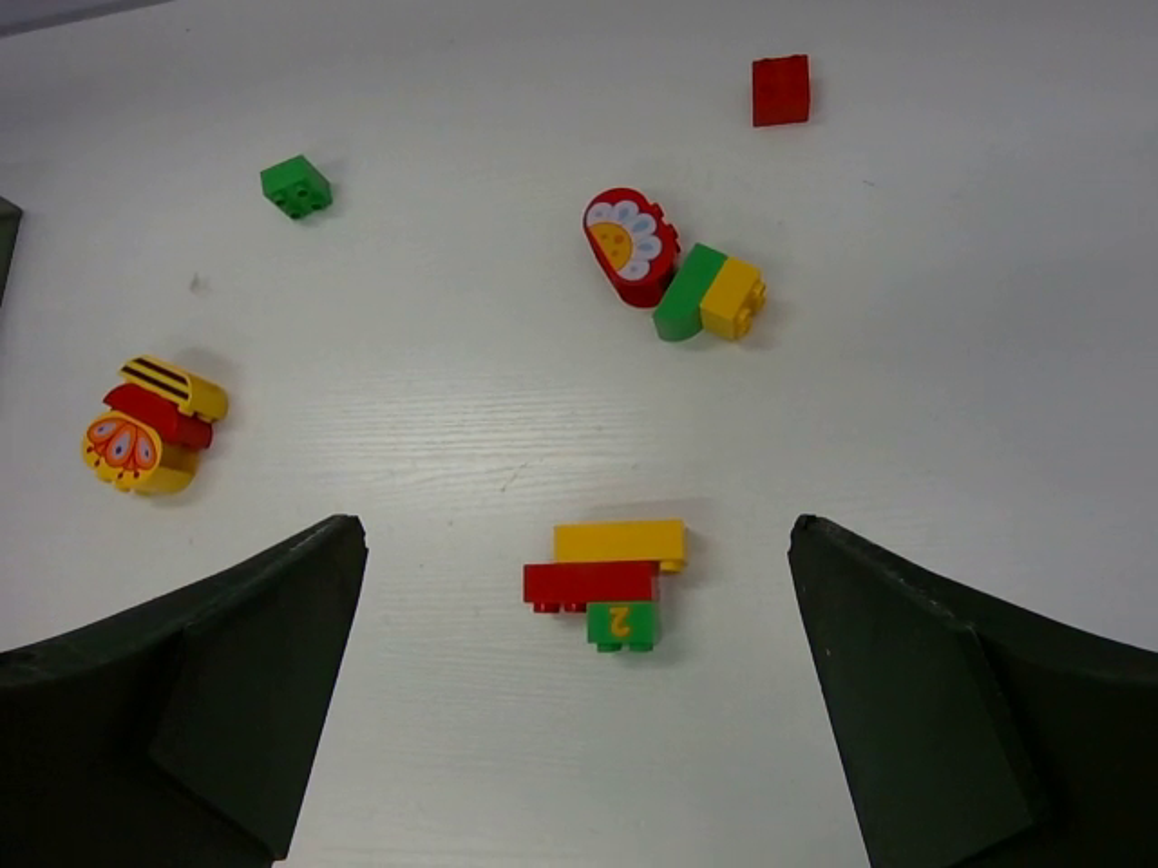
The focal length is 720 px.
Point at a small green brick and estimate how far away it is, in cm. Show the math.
Pixel: (295, 185)
Opposite edges: (270, 199), (323, 176)
Span in pixels = sqrt((323 - 270)**2 + (199 - 176)**2) = 58 px
Actual span ~ 3.7 cm
Distance = focal length * actual span / span in pixels = 720 * 3.7 / 58 = 45.9 cm
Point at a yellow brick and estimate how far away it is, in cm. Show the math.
Pixel: (608, 541)
Opposite edges: (554, 545), (684, 545)
Span in pixels = 684 - 554 = 130 px
Actual span ~ 6.3 cm
Distance = focal length * actual span / span in pixels = 720 * 6.3 / 130 = 34.9 cm
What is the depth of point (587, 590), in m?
0.341
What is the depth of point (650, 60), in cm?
44.7
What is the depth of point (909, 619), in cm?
9.4
